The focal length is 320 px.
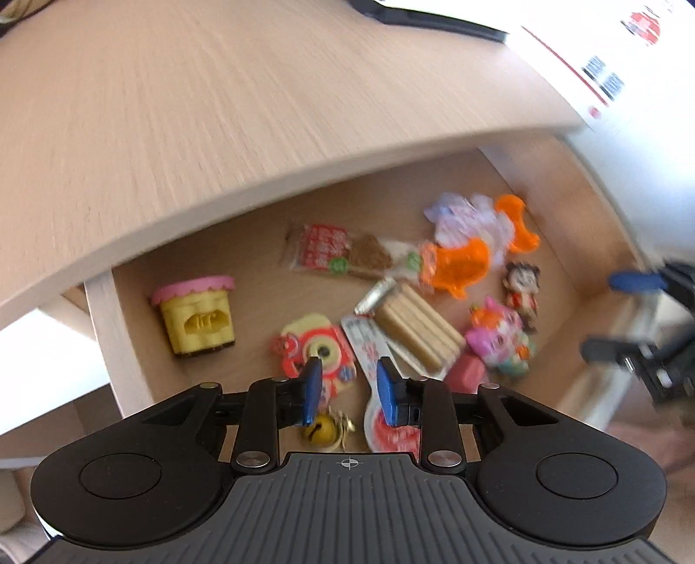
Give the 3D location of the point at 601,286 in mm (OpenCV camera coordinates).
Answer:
(270, 0, 271)

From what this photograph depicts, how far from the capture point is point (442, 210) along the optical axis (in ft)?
0.834

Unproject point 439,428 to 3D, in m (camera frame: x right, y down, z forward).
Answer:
(0.022, 0.035, 0.072)

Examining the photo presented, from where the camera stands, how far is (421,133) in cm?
14.1

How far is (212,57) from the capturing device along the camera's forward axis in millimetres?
129

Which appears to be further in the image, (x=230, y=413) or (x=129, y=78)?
(x=129, y=78)

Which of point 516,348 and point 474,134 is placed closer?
point 474,134

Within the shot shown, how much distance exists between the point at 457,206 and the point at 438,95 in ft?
0.367

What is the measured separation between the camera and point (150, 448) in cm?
5.6

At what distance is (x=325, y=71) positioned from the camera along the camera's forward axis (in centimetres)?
14.1

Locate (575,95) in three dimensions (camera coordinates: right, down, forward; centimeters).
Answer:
(23.4, -19.9, 23.1)

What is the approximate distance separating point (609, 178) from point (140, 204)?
1.269 ft

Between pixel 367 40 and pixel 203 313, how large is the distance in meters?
0.200

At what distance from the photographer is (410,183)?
269 mm

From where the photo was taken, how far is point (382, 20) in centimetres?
18.2

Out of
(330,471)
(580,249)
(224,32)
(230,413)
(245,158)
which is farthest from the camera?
(580,249)

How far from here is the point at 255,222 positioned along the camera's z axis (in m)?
0.223

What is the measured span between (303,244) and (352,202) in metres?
0.054

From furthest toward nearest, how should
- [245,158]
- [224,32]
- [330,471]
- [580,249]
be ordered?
[580,249] → [224,32] → [245,158] → [330,471]

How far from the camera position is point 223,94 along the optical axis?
12.0 centimetres

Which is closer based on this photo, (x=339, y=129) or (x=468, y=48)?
(x=339, y=129)

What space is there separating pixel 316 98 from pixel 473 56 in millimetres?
169

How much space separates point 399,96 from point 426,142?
32 mm
